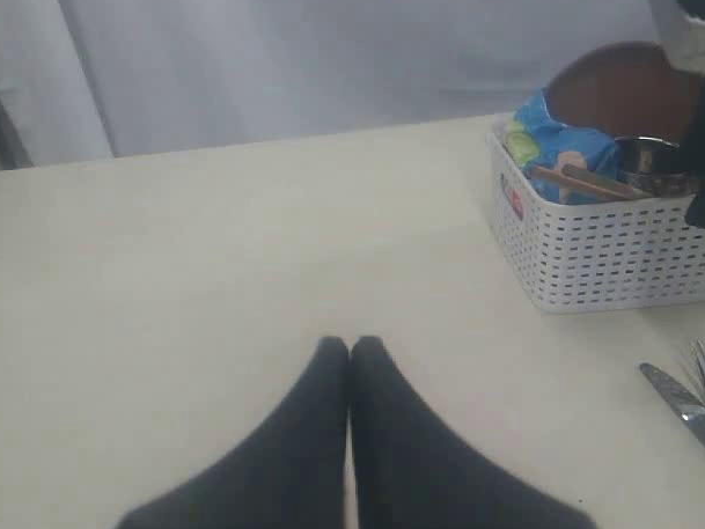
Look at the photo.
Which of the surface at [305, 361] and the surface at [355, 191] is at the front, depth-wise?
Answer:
the surface at [305, 361]
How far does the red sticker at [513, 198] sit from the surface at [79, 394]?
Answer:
32.5 centimeters
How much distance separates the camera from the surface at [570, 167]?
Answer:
36.9 centimeters
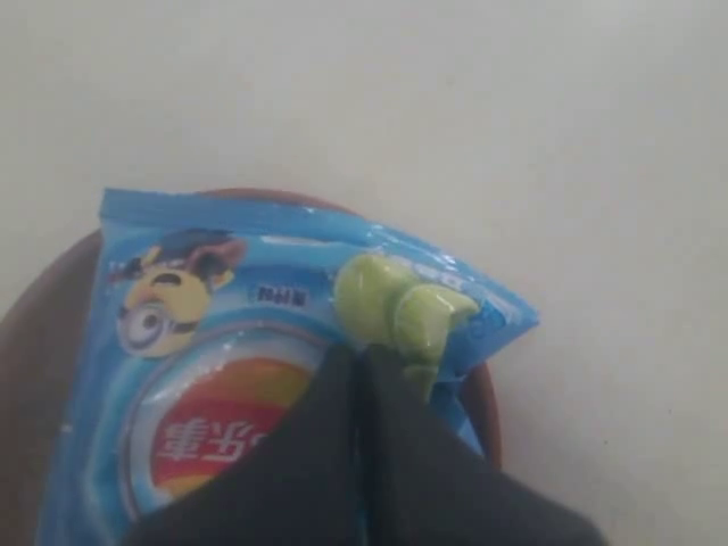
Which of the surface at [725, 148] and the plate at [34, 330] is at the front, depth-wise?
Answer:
the plate at [34, 330]
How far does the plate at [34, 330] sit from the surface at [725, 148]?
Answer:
25.6 centimeters
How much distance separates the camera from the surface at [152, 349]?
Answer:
12.3 centimeters
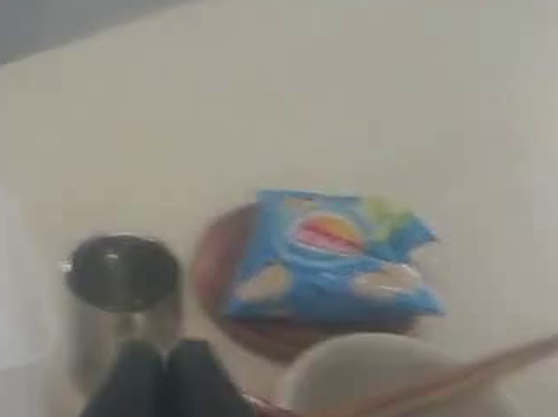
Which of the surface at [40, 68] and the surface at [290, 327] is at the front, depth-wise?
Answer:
the surface at [290, 327]
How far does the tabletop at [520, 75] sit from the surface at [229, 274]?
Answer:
41.4 centimeters
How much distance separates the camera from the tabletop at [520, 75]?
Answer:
82.4 centimeters
